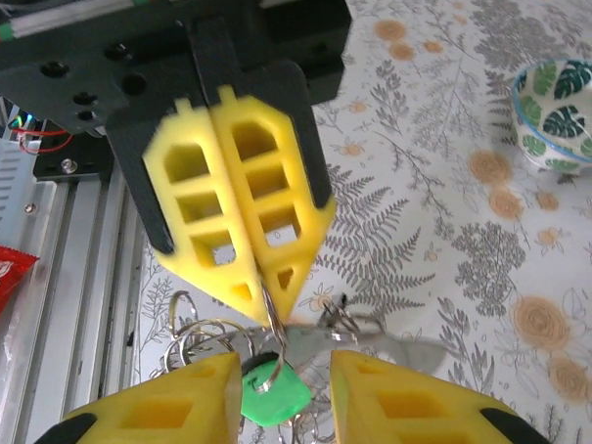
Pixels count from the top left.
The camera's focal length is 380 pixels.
The fingertips would draw level with the leaf-patterned bowl located at x=551, y=93 after a forward move of 0.315 metres.
To line the gripper up with the leaf-patterned bowl located at x=551, y=93 in its own frame, it must move 0.032 metres up.
The left/right displacement of the leaf-patterned bowl located at x=551, y=93 relative to the tool tip is 0.264 metres right.
